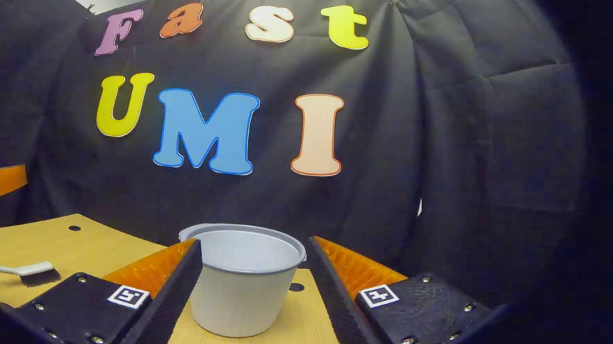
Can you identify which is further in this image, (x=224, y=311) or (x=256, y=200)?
(x=256, y=200)

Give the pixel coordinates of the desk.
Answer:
[74,246]

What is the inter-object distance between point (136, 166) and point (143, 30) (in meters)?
0.730

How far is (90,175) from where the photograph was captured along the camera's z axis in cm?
57.2

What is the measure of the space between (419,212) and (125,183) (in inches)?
42.29

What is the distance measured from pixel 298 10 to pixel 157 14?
67.7cm

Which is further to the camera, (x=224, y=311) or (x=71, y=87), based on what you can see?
(x=71, y=87)

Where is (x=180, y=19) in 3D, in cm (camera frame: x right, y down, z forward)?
(-49.8, -73.5, 61.2)

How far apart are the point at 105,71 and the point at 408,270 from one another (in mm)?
1560

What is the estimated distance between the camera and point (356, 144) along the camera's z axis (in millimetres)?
721

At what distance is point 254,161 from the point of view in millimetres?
678

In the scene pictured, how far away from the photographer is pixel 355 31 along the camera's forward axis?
2.330 ft

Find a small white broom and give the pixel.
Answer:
(18,270)

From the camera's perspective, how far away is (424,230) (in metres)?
0.687

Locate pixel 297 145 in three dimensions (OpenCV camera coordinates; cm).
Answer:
(-2.6, -9.3, 69.6)

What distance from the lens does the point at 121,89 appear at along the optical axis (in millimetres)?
590

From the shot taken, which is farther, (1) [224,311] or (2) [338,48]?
(2) [338,48]

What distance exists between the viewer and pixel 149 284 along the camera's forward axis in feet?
0.247

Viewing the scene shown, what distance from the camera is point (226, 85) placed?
2.144 feet
